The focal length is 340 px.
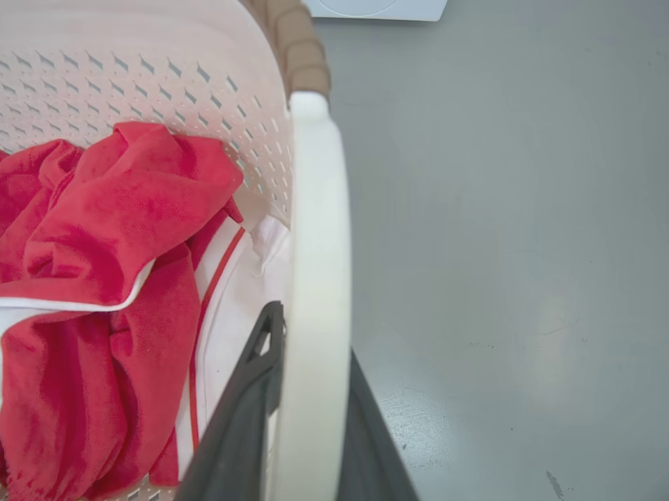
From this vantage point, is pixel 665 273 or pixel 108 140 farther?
pixel 665 273

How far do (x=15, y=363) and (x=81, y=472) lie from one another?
0.178 feet

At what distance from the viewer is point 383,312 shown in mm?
224

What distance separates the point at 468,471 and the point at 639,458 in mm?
95

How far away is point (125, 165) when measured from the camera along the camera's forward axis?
130 mm

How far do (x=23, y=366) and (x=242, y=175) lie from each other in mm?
120

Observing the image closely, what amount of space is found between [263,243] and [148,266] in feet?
0.190

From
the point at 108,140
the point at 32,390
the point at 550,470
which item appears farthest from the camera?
the point at 550,470

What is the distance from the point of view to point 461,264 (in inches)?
8.88

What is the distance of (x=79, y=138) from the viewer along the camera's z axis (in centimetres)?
16.8

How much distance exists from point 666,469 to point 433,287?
0.163 m

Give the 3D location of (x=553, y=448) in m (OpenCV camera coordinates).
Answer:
(0.126, 0.115, 0.212)

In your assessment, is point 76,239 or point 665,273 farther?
point 665,273

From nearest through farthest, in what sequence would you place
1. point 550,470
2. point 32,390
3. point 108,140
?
point 32,390, point 108,140, point 550,470

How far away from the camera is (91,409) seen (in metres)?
0.134

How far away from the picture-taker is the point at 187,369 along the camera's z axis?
5.73 inches

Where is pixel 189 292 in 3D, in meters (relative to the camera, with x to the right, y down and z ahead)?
(-0.065, 0.019, 0.148)

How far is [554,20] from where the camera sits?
0.236 meters

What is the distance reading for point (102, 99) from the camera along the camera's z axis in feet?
0.477

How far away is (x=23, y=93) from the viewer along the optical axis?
14.3 centimetres

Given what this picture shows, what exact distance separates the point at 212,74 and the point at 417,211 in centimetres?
14.9

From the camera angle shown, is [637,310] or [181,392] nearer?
[181,392]

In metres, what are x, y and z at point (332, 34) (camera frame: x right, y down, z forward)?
(-0.002, -0.152, 0.241)
